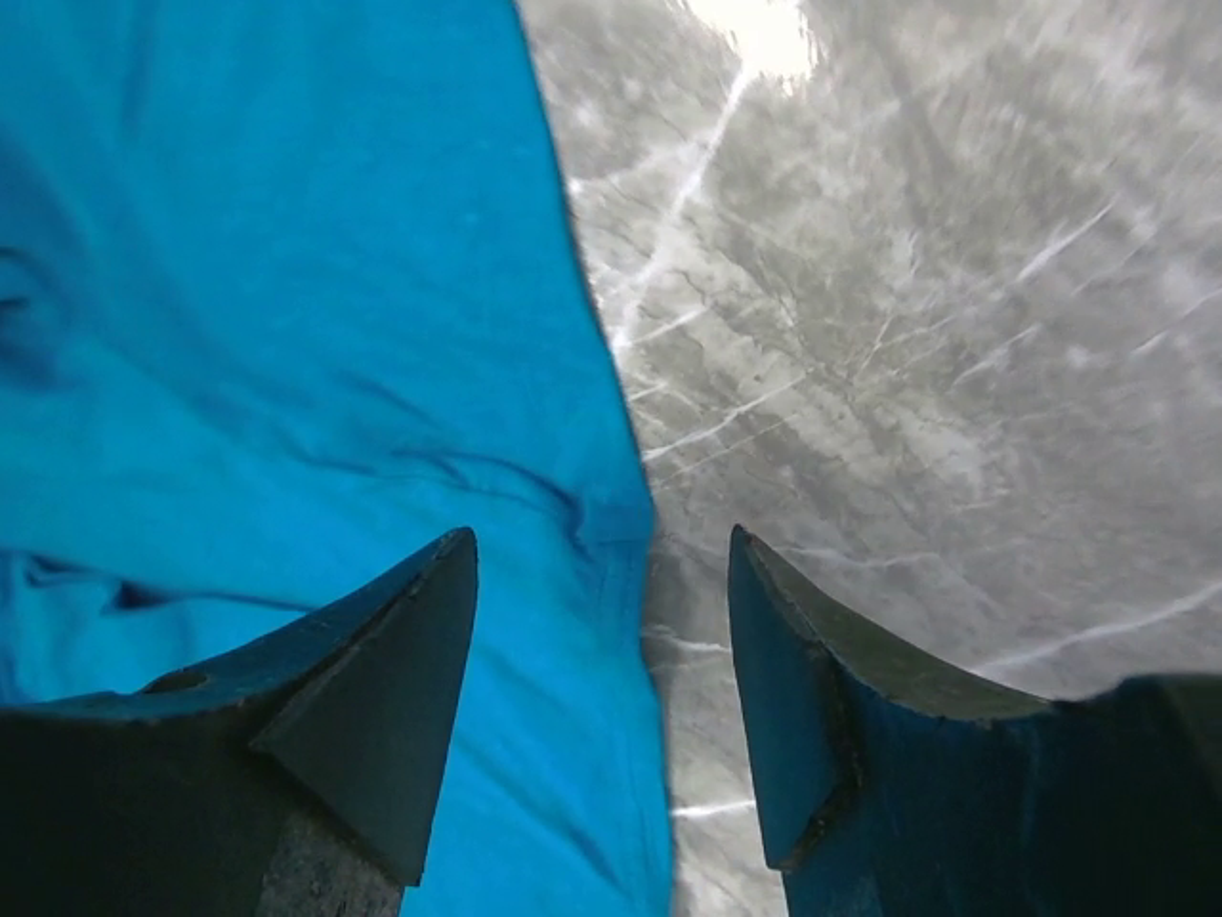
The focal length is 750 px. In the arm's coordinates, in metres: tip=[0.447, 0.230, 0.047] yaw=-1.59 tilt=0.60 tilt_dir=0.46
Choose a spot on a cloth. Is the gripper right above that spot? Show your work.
Cloth: at (302, 348)
Where the gripper would land: (642, 491)
Offset right in the image ≈ -0.090 m
Offset up in the image ≈ 0.028 m
Image right, in the arm's axes = (cos(yaw), sin(yaw)) = (cos(-1.59), sin(-1.59)) = (-0.019, -1.000)
Image up, in the arm's axes = (-sin(yaw), cos(yaw)) = (1.000, -0.019)
Move = offset right * image right + offset up * image up = -0.090 * (-0.019, -1.000) + 0.028 * (1.000, -0.019) = (0.030, 0.089) m
Goal = tip + move = (0.447, 0.230) + (0.030, 0.089) = (0.477, 0.319) m
Length of the move = sqrt(0.030^2 + 0.089^2) = 0.094 m
Lined up (within 0.02 m)? 0.094 >= 0.02, so no
